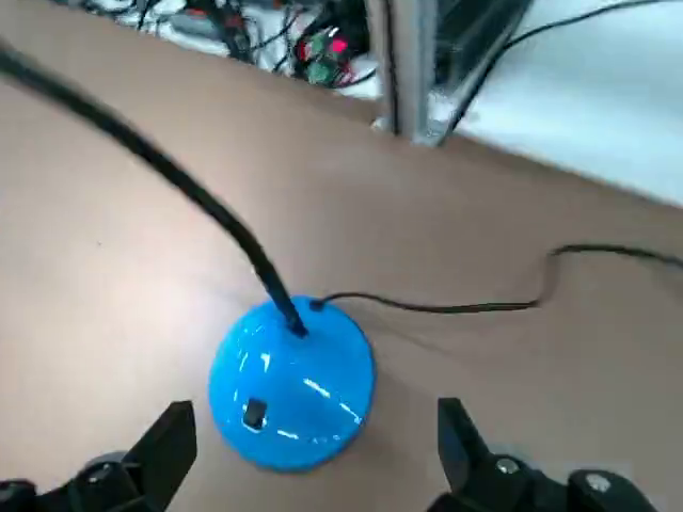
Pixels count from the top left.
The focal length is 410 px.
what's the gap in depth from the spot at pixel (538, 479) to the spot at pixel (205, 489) 22.4 centimeters
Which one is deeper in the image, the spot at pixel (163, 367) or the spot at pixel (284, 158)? The spot at pixel (284, 158)
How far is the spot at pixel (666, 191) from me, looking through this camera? 36.9 centimeters
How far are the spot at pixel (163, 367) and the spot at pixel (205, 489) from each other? 11.1 centimeters
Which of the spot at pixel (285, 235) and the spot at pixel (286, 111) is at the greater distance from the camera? The spot at pixel (286, 111)
